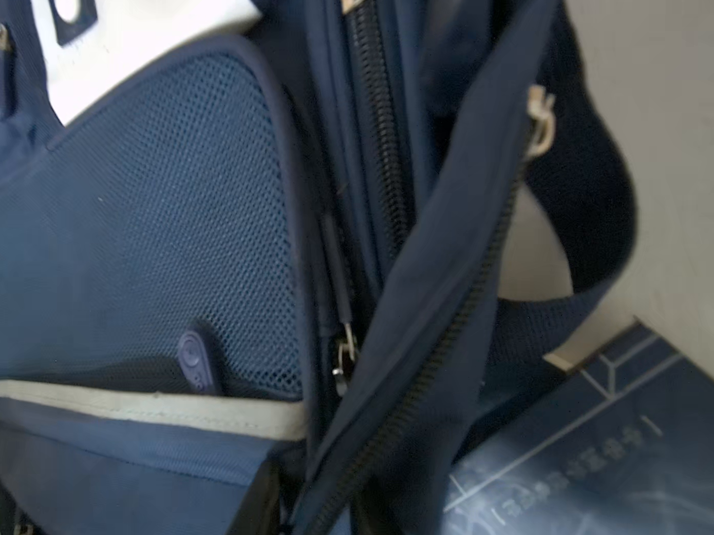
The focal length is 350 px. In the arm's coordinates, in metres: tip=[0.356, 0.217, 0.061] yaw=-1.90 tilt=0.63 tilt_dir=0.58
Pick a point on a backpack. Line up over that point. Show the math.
Backpack: pixel (223, 245)
Going straight down, the gripper lands at: (310, 481)
Offset right in the image ≈ -0.027 m
Offset up in the image ≈ 0.061 m
Image right, in the arm's axes = (cos(yaw), sin(yaw)) = (cos(-1.90), sin(-1.90)) = (-0.323, -0.946)
Image up, in the arm's axes = (-sin(yaw), cos(yaw)) = (0.946, -0.323)
Move = offset right × image right + offset up × image up = -0.027 × (-0.323, -0.946) + 0.061 × (0.946, -0.323) = (0.066, 0.006) m
Target = tip + move = (0.356, 0.217) + (0.066, 0.006) = (0.422, 0.223) m
Distance to move = √(0.066² + 0.006²) = 0.066 m
Lined up to begin with (within 0.02 m)? 0.066 ≥ 0.02, so no
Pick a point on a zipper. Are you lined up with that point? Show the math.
Zipper: pixel (363, 46)
Going straight down, the gripper lands at: (310, 481)
Offset right in the image ≈ 0.013 m
Offset up in the image ≈ 0.104 m
Image right, in the arm's axes = (cos(yaw), sin(yaw)) = (cos(-1.90), sin(-1.90)) = (-0.323, -0.946)
Image up, in the arm's axes = (-sin(yaw), cos(yaw)) = (0.946, -0.323)
Move = offset right × image right + offset up × image up = 0.013 × (-0.323, -0.946) + 0.104 × (0.946, -0.323) = (0.094, -0.046) m
Target = tip + move = (0.356, 0.217) + (0.094, -0.046) = (0.450, 0.171) m
Distance to move = √(0.094² + (-0.046)²) = 0.105 m
Lined up (within 0.02 m)? 0.105 ≥ 0.02, so no
